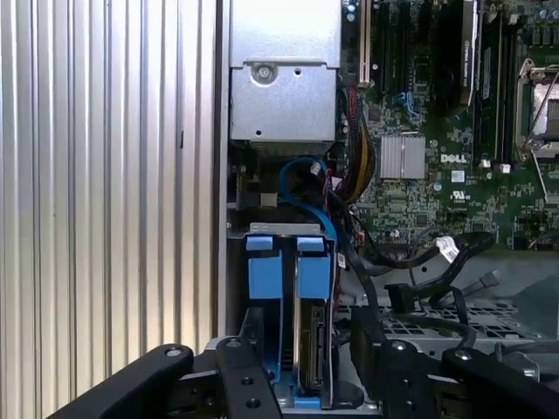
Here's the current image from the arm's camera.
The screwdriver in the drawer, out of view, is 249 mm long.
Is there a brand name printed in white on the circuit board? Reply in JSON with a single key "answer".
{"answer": "yes"}
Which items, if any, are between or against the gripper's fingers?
possibly the blue-tabbed drive caddies
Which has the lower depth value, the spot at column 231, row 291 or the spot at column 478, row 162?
the spot at column 231, row 291
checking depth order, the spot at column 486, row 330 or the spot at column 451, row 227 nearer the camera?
the spot at column 486, row 330
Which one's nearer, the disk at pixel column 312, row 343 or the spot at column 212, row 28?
the disk at pixel column 312, row 343
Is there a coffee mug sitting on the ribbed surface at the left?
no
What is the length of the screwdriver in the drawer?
249 mm
